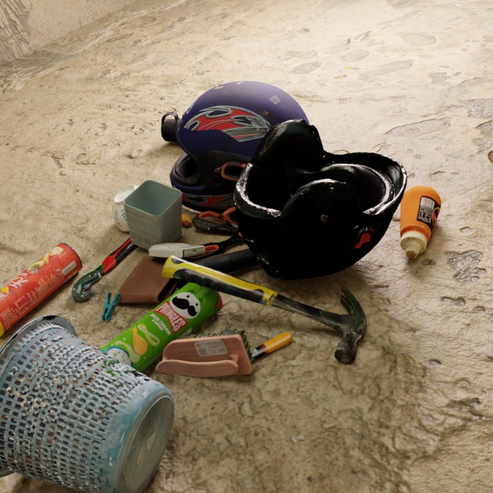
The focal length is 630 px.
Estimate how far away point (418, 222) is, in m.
1.025
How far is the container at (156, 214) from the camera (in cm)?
123.7
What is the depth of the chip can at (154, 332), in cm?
100.0
